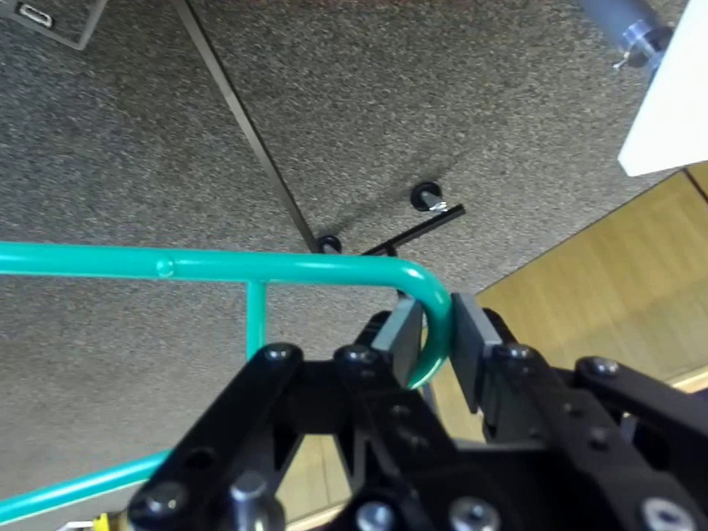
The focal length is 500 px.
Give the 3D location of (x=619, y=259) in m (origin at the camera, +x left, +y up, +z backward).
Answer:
(-0.966, 0.020, -1.891)

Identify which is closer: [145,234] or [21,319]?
[145,234]

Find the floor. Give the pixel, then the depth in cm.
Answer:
[51, 353], 202.5 cm

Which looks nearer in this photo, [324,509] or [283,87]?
[283,87]

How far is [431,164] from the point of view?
1539 millimetres

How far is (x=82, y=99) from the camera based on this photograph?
3.726 ft

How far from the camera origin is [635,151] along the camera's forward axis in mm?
488

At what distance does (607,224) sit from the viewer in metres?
1.960

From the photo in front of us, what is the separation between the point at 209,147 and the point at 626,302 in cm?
151.0

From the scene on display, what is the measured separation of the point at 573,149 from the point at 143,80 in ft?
4.146

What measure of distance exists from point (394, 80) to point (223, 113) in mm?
437

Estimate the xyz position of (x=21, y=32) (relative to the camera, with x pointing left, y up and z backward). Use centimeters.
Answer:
(67.1, 47.0, -98.9)

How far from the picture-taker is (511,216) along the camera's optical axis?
1.853 meters

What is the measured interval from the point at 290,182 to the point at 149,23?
0.576m

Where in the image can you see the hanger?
(198, 264)

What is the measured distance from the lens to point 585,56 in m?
1.319

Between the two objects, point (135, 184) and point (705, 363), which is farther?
point (705, 363)

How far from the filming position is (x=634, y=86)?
144.1cm

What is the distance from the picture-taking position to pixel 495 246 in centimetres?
200.8
